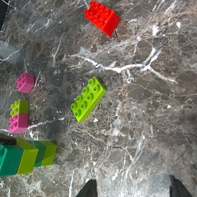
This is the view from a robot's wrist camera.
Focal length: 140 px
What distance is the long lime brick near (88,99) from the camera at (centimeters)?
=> 23 cm
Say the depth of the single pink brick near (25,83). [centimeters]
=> 37 cm
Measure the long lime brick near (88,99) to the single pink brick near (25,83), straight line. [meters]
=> 0.21 m
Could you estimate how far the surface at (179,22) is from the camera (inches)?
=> 6 in
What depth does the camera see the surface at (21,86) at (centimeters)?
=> 38 cm
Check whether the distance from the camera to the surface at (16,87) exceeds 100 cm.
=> no
